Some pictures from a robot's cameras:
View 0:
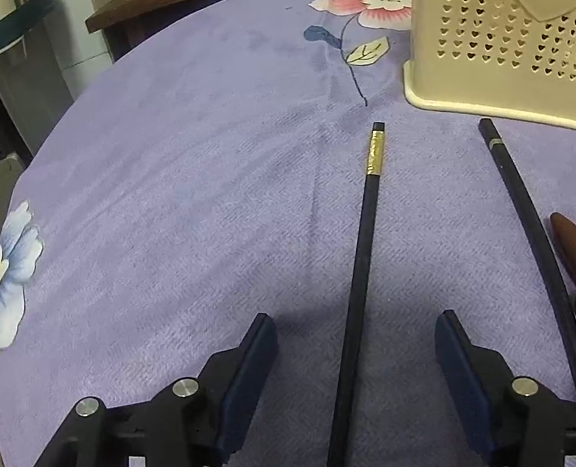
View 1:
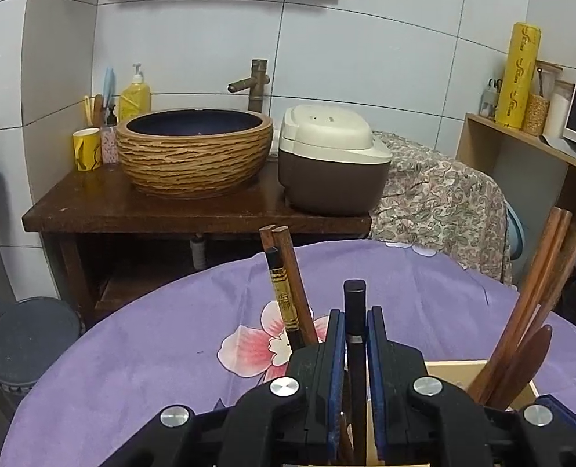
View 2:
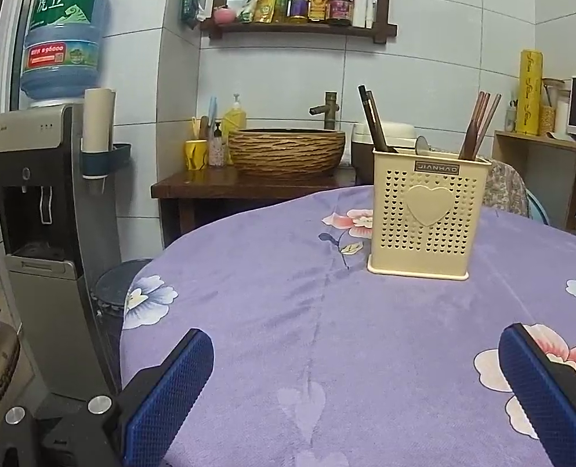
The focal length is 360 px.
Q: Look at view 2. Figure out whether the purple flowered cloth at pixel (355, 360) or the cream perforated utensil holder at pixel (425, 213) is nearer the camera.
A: purple flowered cloth
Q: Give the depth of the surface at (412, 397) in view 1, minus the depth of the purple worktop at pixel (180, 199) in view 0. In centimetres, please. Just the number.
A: -10.6
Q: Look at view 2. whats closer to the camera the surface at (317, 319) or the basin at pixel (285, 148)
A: surface at (317, 319)
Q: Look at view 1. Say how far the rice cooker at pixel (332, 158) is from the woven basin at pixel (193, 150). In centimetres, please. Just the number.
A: 26.8
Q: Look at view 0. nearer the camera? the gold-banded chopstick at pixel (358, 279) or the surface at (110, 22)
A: gold-banded chopstick at pixel (358, 279)
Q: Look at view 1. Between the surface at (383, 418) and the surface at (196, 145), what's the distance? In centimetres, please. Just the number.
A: 65.4
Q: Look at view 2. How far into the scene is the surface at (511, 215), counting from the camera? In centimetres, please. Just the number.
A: 67.0
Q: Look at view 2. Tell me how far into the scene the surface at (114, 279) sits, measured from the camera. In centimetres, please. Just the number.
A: 97.3
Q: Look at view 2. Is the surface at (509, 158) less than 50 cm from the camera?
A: no
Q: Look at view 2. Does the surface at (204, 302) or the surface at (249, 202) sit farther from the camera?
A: surface at (249, 202)
